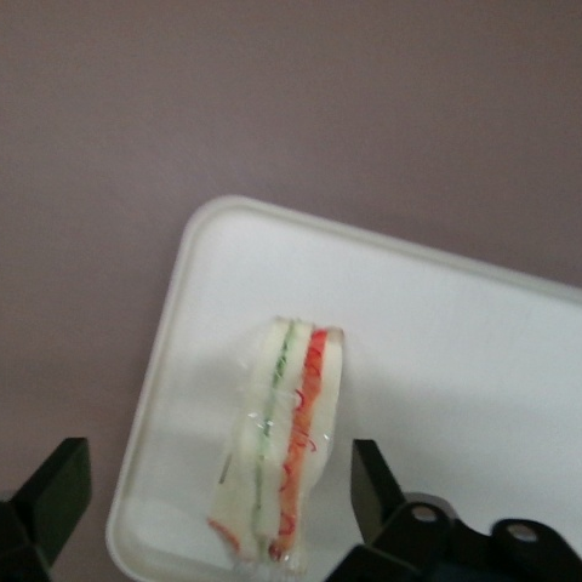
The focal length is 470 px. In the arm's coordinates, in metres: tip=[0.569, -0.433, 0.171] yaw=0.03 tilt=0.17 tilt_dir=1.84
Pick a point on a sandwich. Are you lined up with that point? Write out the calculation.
Sandwich: pixel (280, 455)
Where the gripper would land: (248, 379)
Error right in the picture ≈ 0.020 m
Error up in the picture ≈ -0.032 m
Picture right, in the arm's axes = (cos(yaw), sin(yaw)) = (cos(0.03), sin(0.03)) = (1.000, 0.030)
Picture up, in the arm's axes = (-sin(yaw), cos(yaw)) = (-0.030, 1.000)
Move = error right × picture right + error up × picture up = 0.020 × (1.000, 0.030) + (-0.032) × (-0.030, 1.000) = (0.021, -0.031) m
Goal = tip + move = (0.569, -0.433) + (0.021, -0.031) = (0.590, -0.464) m
Length of the move = √(0.021² + (-0.031)²) = 0.037 m
Lined up (within 0.02 m)? 0.037 ≥ 0.02, so no
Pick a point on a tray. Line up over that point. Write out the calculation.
Tray: pixel (474, 352)
Where the gripper would land: (248, 379)
Error right in the picture ≈ 0.151 m
Error up in the picture ≈ 0.013 m
Picture right, in the arm's axes = (cos(yaw), sin(yaw)) = (cos(0.03), sin(0.03)) = (1.000, 0.030)
Picture up, in the arm's axes = (-sin(yaw), cos(yaw)) = (-0.030, 1.000)
Move = error right × picture right + error up × picture up = 0.151 × (1.000, 0.030) + 0.013 × (-0.030, 1.000) = (0.151, 0.018) m
Goal = tip + move = (0.569, -0.433) + (0.151, 0.018) = (0.720, -0.415) m
Length of the move = √(0.151² + 0.018²) = 0.152 m
Already lined up (within 0.02 m)? 0.152 ≥ 0.02, so no
